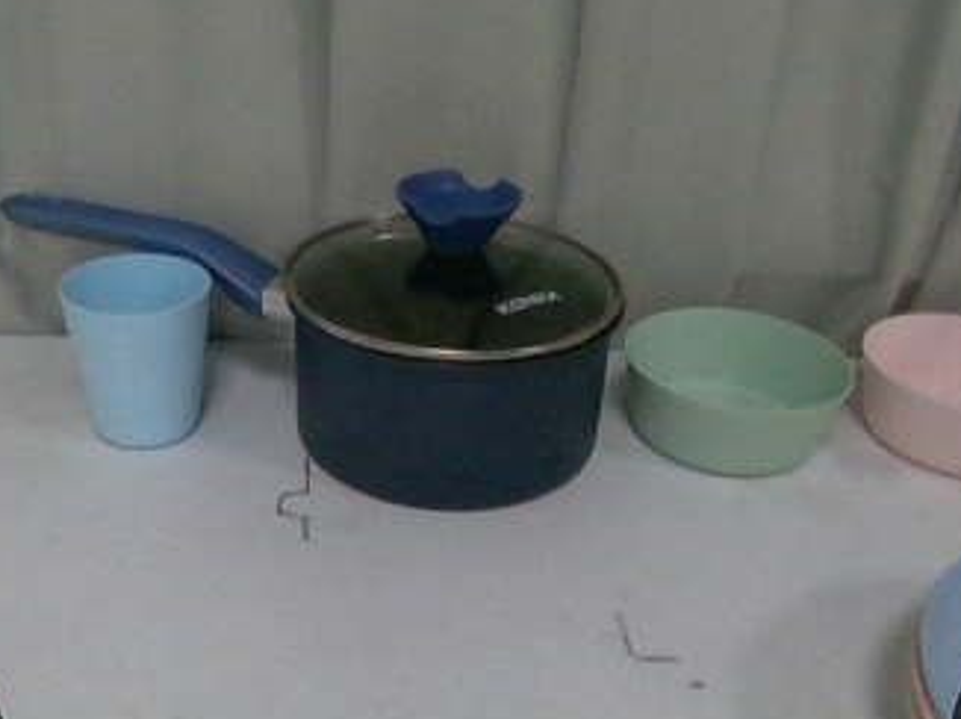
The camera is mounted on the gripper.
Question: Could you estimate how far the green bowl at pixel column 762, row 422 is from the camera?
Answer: I'd say 23.0 in.

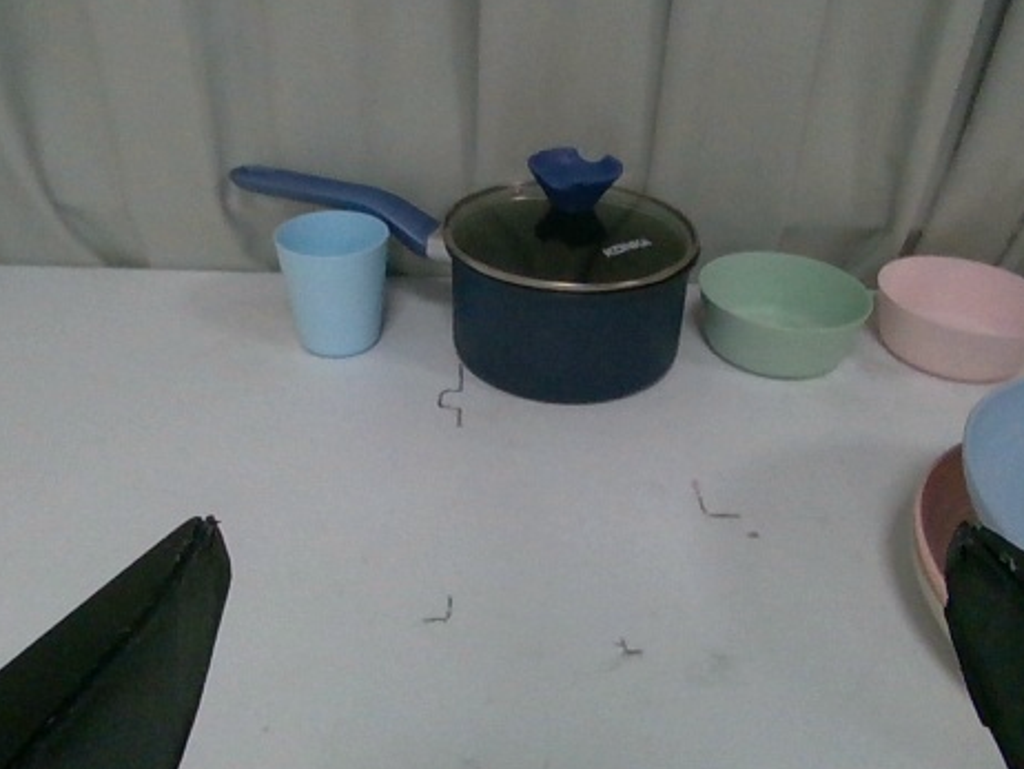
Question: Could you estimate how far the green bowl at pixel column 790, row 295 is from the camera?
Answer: I'd say 26.3 in.

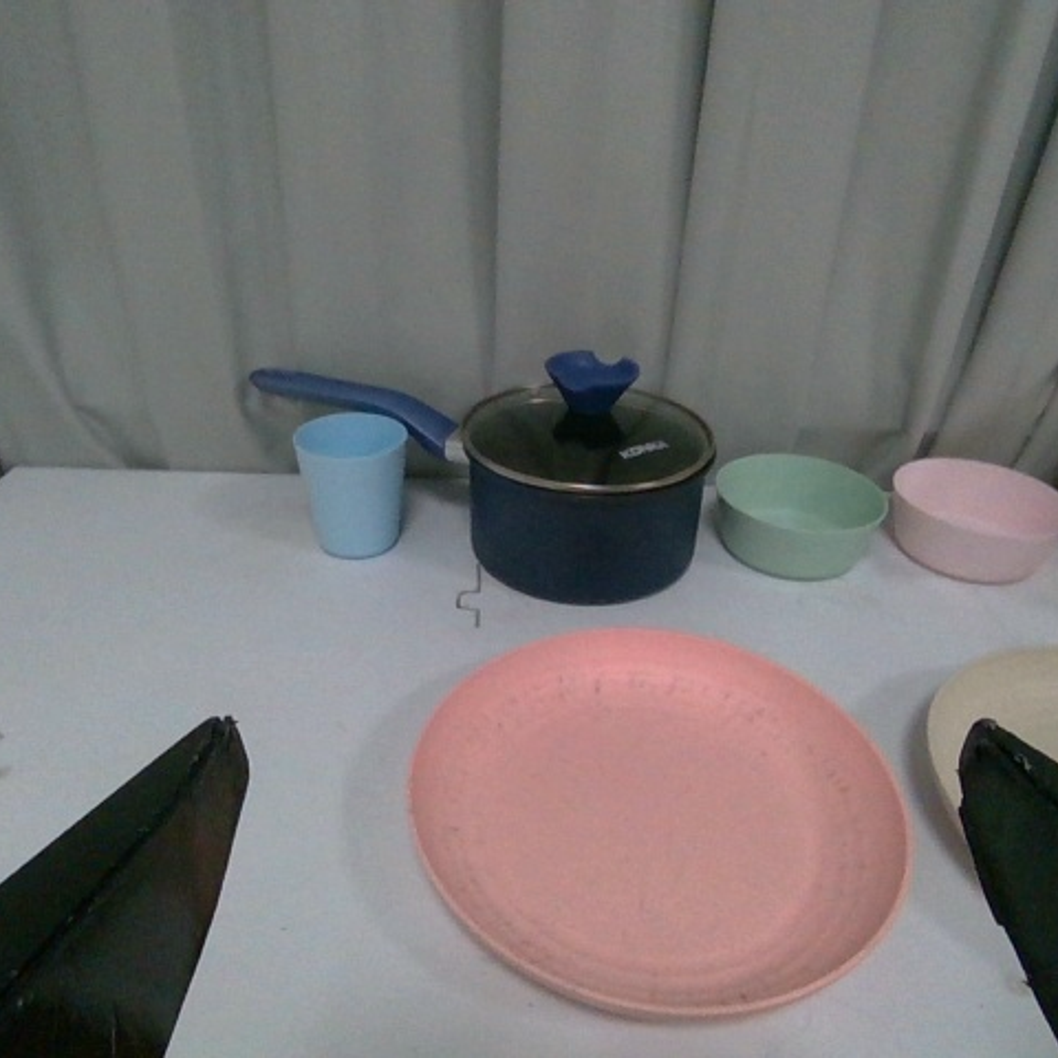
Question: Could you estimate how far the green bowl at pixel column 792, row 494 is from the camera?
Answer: I'd say 26.5 in.

